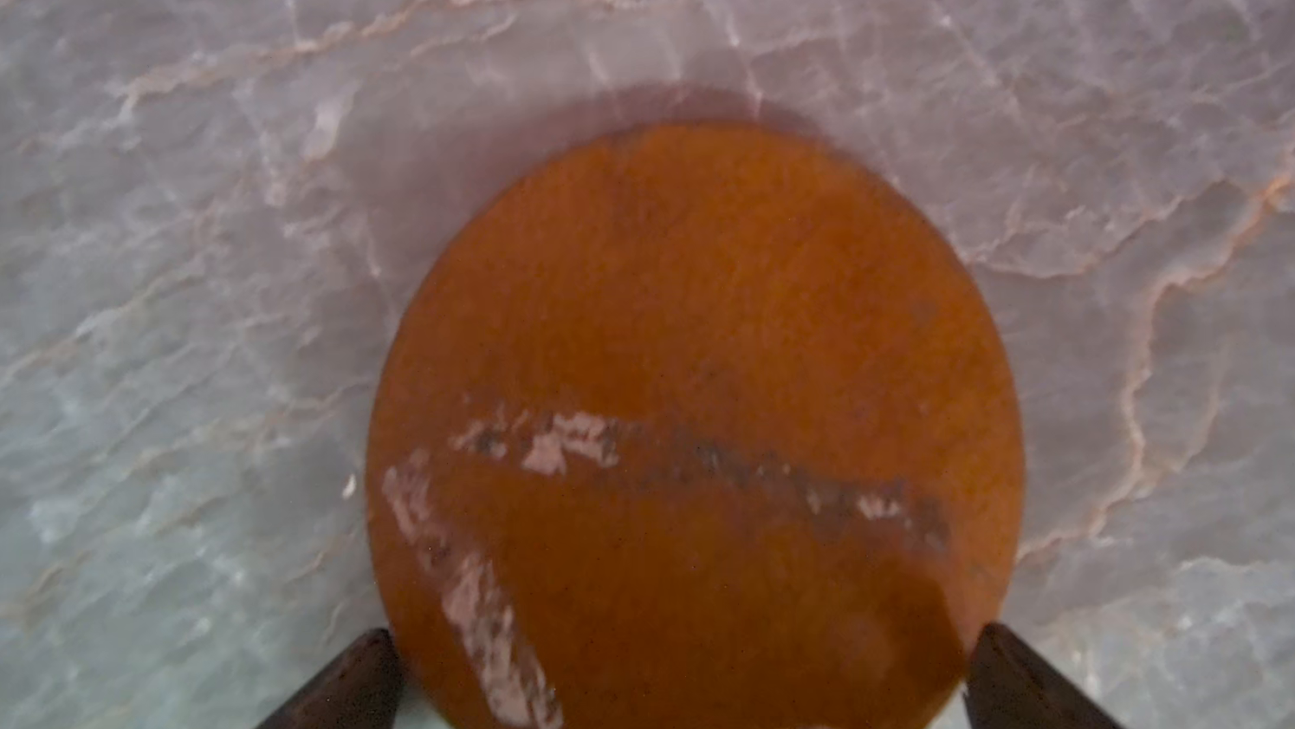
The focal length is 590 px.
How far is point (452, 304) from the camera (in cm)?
9.3
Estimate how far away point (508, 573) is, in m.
0.091
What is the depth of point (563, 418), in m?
0.093
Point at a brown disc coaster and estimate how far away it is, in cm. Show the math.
Position in the image: (689, 412)
Opposite edges: (370, 547), (1019, 411)
Size in pixels = √((1019 - 370)² + (547 - 411)²) = 663 px
True size ≈ 10.9 cm
Distance from the camera = focal length × true size / size in pixels = 590 × 10.9 / 663 = 9.7 cm
